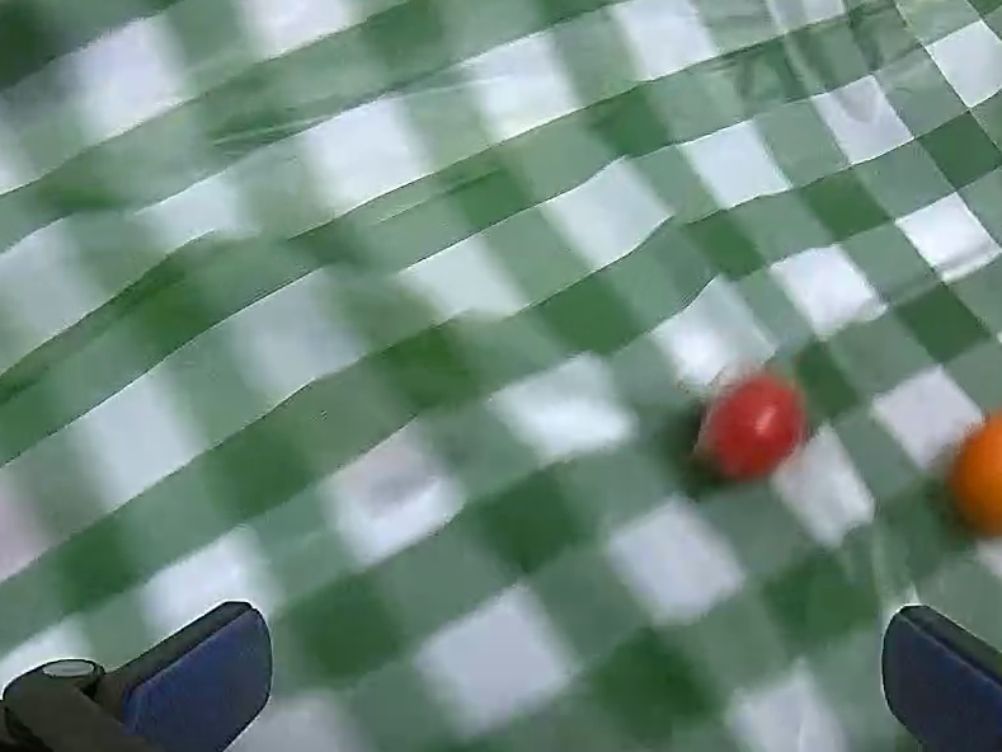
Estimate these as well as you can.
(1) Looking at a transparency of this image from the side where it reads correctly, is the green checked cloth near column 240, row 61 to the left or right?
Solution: left
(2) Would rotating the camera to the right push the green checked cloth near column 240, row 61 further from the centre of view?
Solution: yes
